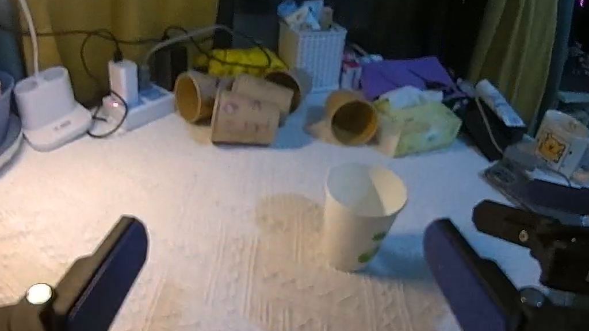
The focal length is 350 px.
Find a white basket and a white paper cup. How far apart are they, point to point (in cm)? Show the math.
White basket: pixel (315, 53), depth ≈ 60.8 cm
White paper cup: pixel (366, 199), depth ≈ 31.8 cm
Offset across the image ≈ 19.7 cm
Depth offset = 60.8 - 31.8 = 29.0 cm
Total distance = √(offset across the image² + depth offset²) = √(19.7² + 29.0²) = 35.1 cm
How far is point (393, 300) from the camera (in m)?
0.275
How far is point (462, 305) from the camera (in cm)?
8.2
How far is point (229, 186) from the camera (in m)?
0.398
